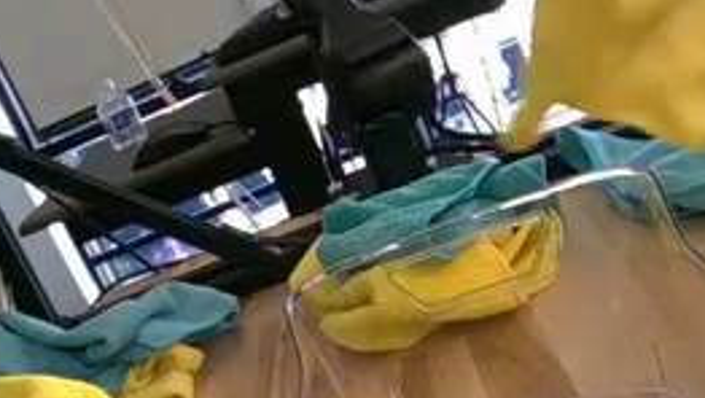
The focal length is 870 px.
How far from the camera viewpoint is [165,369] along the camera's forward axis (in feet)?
2.025

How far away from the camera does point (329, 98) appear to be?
72.4 cm

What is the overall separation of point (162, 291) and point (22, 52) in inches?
101.75

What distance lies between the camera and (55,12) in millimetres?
2971

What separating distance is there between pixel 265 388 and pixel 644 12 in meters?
0.325

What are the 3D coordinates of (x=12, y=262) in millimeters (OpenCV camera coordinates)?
(-312, 57, 780)

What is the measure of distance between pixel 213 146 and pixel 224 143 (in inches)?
0.63

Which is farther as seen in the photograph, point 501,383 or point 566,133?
point 566,133

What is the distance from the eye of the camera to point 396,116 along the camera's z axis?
28.49 inches

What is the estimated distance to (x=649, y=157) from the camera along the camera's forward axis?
0.675 meters

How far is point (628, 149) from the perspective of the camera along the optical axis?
0.715 metres

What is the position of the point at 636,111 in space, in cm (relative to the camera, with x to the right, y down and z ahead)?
(15.6, -4.7, 51.6)

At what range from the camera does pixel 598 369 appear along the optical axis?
46.9 centimetres

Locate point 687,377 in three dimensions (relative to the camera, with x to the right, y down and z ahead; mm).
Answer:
(161, 87, 433)

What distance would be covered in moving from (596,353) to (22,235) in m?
0.574

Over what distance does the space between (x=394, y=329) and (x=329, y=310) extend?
60 mm

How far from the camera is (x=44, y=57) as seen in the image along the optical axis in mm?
3006

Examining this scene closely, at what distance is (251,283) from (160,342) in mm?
175

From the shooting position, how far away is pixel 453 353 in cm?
54.0
